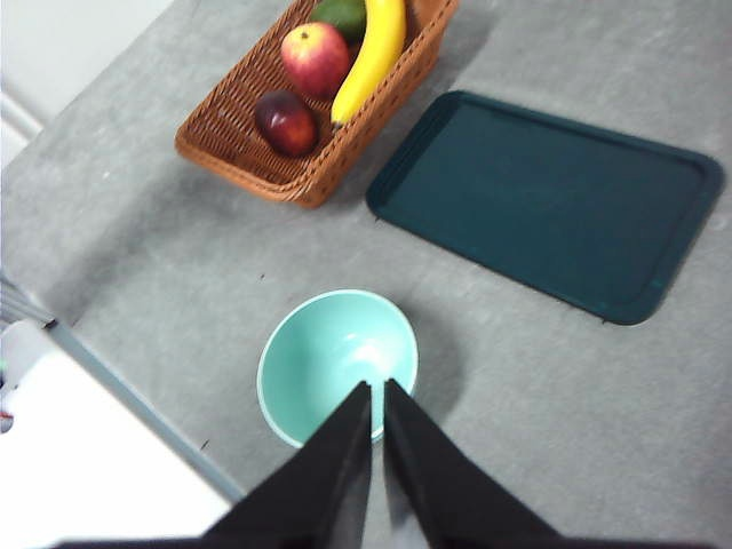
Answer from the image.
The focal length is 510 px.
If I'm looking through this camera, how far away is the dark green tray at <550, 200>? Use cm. About 43.2 cm from the camera.
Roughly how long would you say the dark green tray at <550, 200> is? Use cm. My estimate is 26.5 cm.
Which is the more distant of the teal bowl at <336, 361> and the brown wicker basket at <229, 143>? The brown wicker basket, it's more distant.
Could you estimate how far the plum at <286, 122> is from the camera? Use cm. Approximately 49.9 cm.
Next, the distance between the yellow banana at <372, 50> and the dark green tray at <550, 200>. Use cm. approx 23.4 cm
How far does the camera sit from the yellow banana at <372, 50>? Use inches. 20.2 in.
